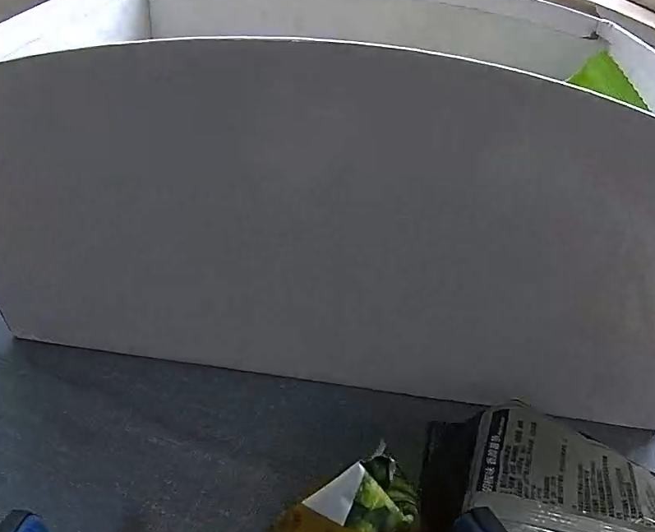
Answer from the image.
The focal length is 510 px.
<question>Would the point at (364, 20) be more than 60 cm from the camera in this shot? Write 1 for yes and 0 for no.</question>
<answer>0</answer>
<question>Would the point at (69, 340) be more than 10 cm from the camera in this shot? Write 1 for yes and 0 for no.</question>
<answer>1</answer>
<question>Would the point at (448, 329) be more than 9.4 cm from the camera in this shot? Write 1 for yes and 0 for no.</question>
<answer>1</answer>
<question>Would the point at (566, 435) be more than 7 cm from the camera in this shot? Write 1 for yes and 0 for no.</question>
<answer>1</answer>
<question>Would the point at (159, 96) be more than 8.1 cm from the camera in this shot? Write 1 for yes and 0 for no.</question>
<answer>1</answer>
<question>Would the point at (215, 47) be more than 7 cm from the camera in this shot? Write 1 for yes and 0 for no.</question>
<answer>1</answer>
